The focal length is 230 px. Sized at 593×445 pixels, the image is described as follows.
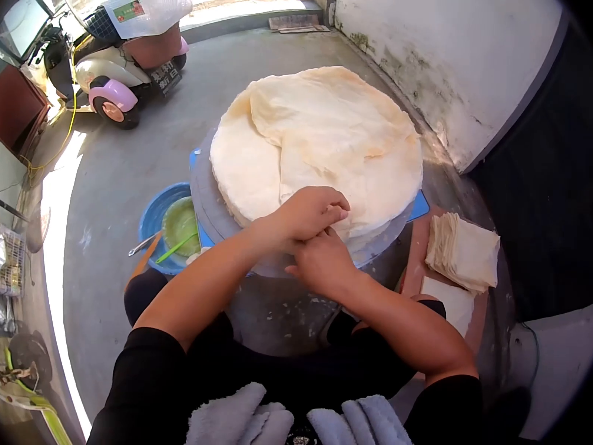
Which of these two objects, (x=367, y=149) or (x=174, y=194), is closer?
(x=367, y=149)

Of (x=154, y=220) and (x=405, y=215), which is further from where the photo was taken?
(x=154, y=220)

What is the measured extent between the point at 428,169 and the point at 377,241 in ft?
2.65

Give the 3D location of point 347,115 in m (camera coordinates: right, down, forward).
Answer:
(0.143, -0.289, 0.564)

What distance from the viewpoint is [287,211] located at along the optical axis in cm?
35.1

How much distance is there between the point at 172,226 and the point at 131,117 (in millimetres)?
808

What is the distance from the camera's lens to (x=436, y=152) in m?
1.07

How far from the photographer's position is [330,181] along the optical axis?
18.52 inches

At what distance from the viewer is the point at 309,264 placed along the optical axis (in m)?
0.35

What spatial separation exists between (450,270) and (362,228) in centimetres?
39.2

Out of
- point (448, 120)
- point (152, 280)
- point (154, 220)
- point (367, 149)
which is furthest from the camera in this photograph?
point (448, 120)

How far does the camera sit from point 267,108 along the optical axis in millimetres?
514

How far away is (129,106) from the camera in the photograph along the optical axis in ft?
2.85

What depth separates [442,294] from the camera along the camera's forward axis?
59.8 cm

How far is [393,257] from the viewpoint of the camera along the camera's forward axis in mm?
856

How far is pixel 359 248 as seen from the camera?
504 millimetres

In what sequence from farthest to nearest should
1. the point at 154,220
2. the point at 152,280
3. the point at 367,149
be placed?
1. the point at 154,220
2. the point at 367,149
3. the point at 152,280

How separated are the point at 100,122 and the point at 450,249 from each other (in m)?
2.10

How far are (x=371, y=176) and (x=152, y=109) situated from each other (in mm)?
1408

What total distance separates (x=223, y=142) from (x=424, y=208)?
551 mm

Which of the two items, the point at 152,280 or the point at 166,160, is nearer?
the point at 152,280

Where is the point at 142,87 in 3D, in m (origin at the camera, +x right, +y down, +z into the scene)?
(-0.926, -0.816, 0.966)

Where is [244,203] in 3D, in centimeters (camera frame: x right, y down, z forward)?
(-10.2, -3.7, 44.4)
